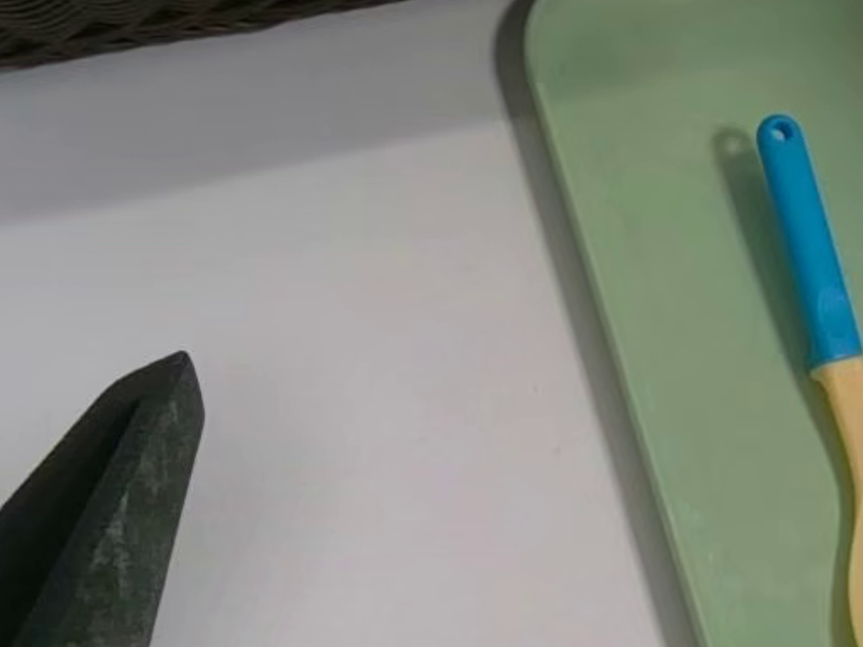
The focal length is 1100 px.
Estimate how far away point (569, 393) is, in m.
0.322
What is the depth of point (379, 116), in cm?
33.6
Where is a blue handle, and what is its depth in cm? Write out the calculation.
Location: (794, 187)
Opposite edges: (779, 115), (836, 359)
Apparent span = √((836 - 779)² + (359 - 115)²) = 251 px
Real span ≈ 7.7 cm
Depth = focal length × real span / apparent span = 1100 × 7.7 / 251 = 33.7 cm
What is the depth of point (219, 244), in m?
0.321
